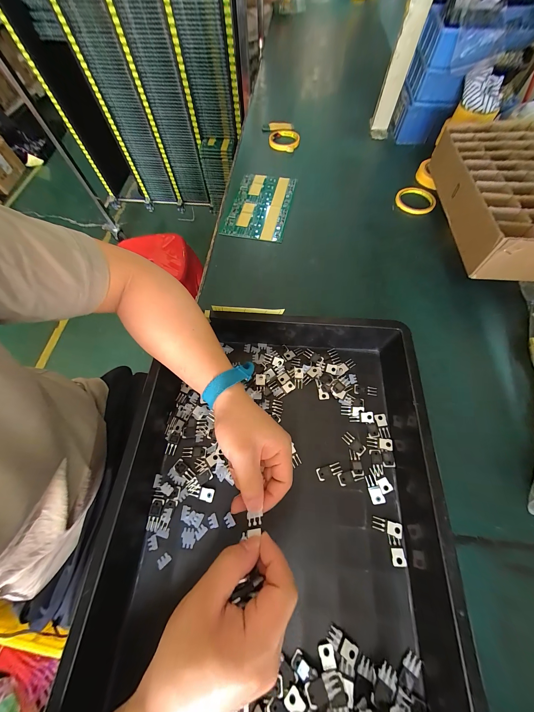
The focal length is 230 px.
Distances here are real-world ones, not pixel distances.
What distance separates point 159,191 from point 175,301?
1.39 metres

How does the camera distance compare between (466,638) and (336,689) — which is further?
(336,689)

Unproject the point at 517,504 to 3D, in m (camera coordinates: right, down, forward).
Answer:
(0.337, 0.200, 0.305)

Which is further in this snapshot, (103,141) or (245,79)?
(103,141)

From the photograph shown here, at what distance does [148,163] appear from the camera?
1.16m

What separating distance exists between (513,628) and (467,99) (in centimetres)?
99.9

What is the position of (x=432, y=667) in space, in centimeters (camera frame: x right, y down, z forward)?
(17.7, 33.4, 24.3)

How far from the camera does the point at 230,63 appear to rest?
0.84 metres

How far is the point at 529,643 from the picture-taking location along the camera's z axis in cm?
24.4

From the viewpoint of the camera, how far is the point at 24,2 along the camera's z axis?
84.6 cm

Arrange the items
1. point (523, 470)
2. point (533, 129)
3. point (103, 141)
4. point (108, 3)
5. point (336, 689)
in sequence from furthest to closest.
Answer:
point (103, 141), point (108, 3), point (533, 129), point (523, 470), point (336, 689)

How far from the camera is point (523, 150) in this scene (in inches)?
17.80

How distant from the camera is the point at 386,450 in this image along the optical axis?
32.4 centimetres

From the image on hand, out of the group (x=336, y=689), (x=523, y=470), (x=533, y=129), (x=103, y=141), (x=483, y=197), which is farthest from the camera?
(x=103, y=141)

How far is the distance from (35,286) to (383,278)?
521 mm

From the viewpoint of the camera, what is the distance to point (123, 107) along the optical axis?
3.213 feet

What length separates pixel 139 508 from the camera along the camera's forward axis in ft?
0.99

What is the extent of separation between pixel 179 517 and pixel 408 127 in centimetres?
109.3

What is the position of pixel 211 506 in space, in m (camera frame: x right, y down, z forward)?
(-0.075, 0.203, 0.305)

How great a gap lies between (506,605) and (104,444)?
58.4cm

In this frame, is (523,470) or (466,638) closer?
(466,638)

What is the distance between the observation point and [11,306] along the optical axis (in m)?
0.21

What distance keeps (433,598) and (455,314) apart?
42.9cm
